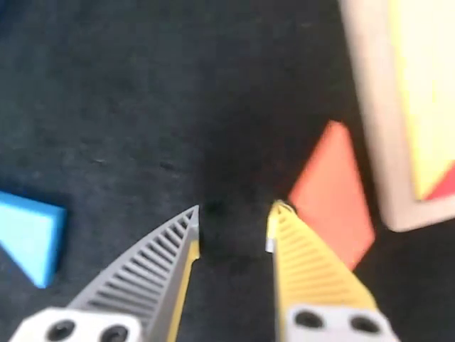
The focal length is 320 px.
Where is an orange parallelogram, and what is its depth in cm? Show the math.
Position in the image: (331, 192)
Edges: (295, 207), (363, 190)
Size in pixels = √((363 − 295)² + (207 − 190)²) = 70 px
Real size ≈ 2.7 cm
Depth = focal length × real size / size in pixels = 320 × 2.7 / 70 = 12.3 cm
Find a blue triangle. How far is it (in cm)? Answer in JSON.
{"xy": [32, 232], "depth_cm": 12.1}
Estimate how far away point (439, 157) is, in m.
0.117
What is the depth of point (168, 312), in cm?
8.7
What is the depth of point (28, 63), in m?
0.108
